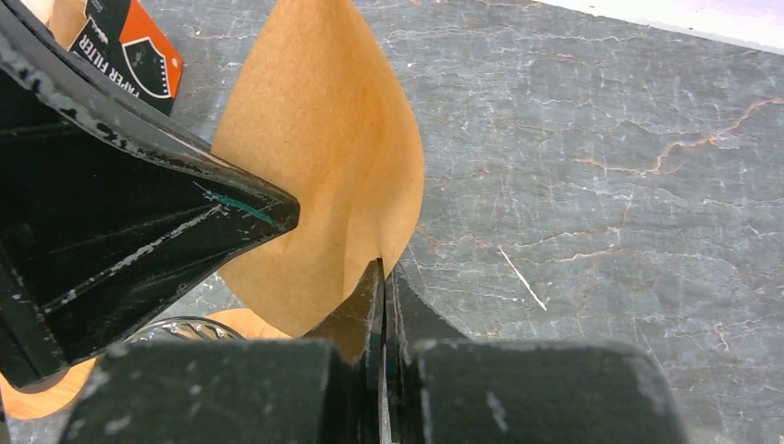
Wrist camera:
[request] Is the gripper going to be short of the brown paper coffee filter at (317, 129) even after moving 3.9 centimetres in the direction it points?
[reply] Nope
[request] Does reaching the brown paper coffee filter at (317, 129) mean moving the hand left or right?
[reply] left
